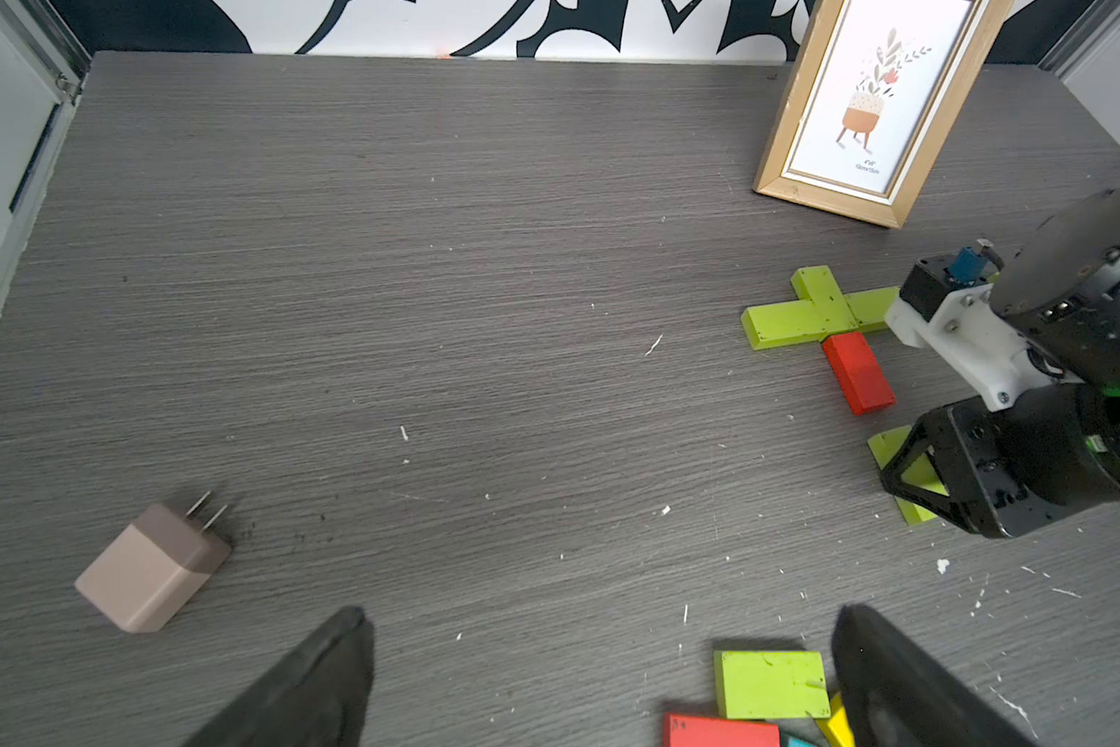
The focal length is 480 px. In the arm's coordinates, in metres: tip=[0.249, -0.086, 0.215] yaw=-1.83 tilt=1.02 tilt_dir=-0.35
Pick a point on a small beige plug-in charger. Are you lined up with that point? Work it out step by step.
Small beige plug-in charger: at (149, 565)
Spot straight below the gripper: (543, 662)
Gap right in the image ≈ -0.201 m
Gap up in the image ≈ 0.039 m
Image right, in the arm's axes = (cos(yaw), sin(yaw)) = (cos(-1.83), sin(-1.83)) = (-0.256, -0.967)
Image up, in the arm's axes = (-sin(yaw), cos(yaw)) = (0.967, -0.256)
Move = gap right * image right + gap up * image up = -0.201 * (-0.256, -0.967) + 0.039 * (0.967, -0.256) = (0.089, 0.184) m
Goal = tip + move = (0.249, -0.086) + (0.089, 0.184) = (0.338, 0.098) m
Distance to move = sqrt(0.089^2 + 0.184^2) = 0.204 m
Lined up (within 0.02 m)? 0.204 >= 0.02, so no
